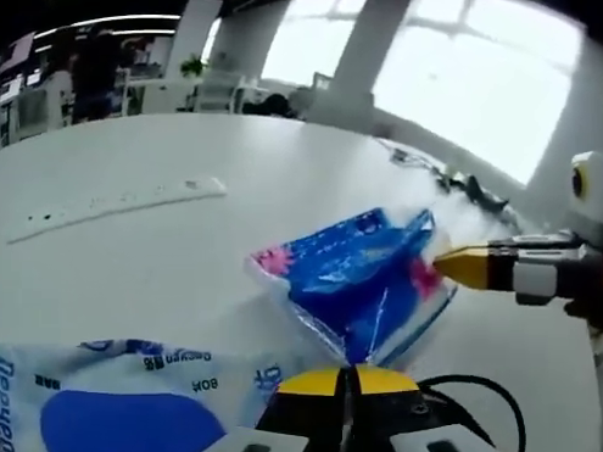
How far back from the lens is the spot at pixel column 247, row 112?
2301 millimeters.
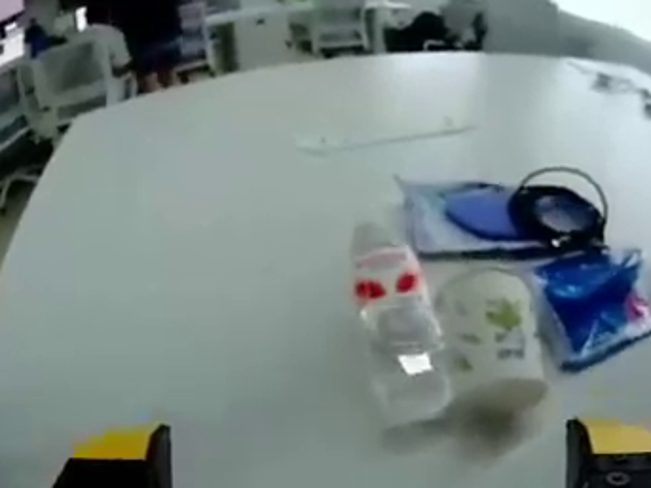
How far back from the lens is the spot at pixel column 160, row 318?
319 millimeters.
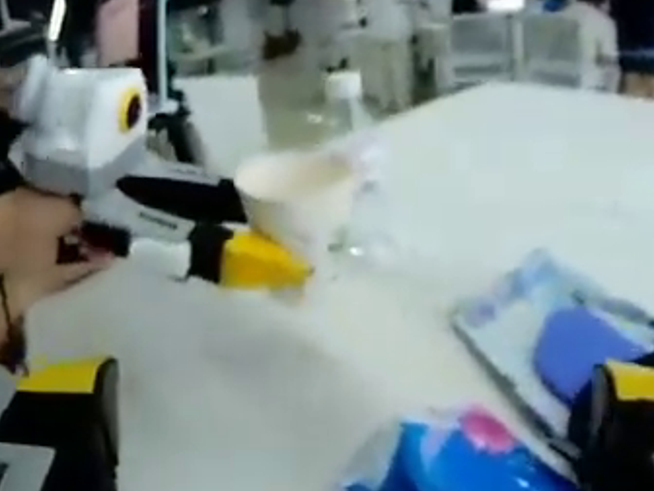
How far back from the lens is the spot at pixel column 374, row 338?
314 millimeters.
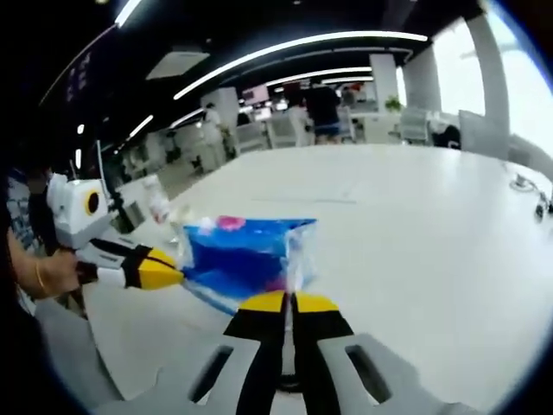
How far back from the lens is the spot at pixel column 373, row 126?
2462 millimeters.
